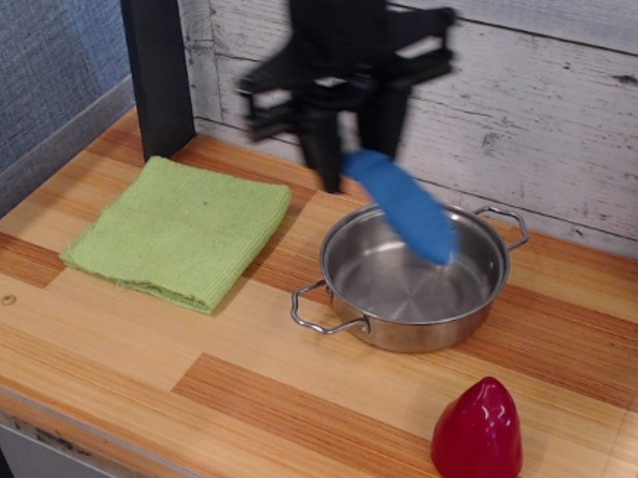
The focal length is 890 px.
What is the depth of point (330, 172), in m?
0.409
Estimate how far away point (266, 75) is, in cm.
37.3
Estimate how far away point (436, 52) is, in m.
0.403
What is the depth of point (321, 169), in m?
0.407
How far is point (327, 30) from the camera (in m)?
0.358
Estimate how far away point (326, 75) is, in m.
0.373
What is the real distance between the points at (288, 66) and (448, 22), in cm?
7.5
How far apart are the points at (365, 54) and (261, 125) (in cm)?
5.3
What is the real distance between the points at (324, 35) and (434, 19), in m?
0.060
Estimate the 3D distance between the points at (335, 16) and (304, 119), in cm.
5.0
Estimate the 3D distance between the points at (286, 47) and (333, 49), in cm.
3.0
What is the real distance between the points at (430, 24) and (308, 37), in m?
0.055
